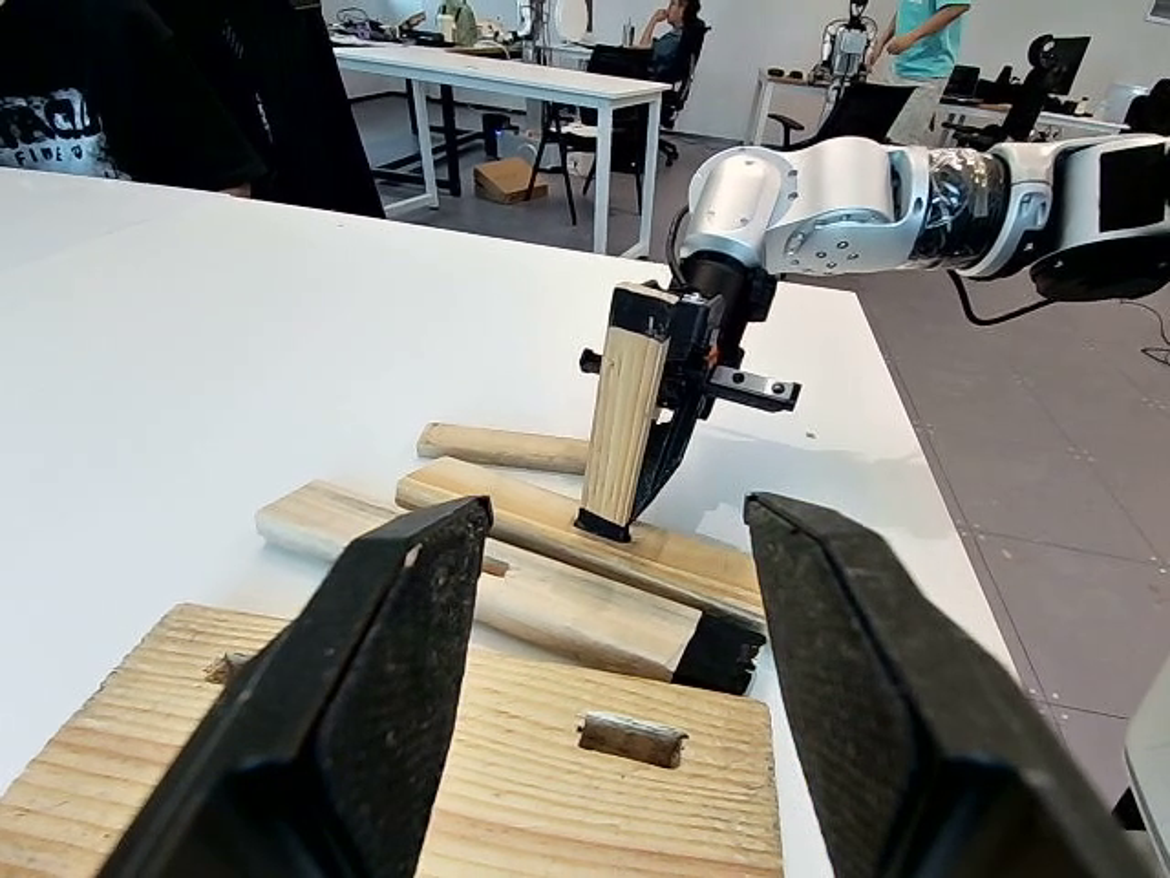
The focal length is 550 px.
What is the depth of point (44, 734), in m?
0.200
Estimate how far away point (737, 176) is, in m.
0.295
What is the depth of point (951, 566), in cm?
31.6
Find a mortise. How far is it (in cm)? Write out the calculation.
Location: (607, 732)
Opposite edges: (578, 726), (681, 750)
Size in the image = √((681 - 578)² + (750 - 726)²) = 106 px
Physical size ≈ 3.8 cm
Depth = focal length × physical size / size in the image = 550 × 3.8 / 106 = 19.7 cm
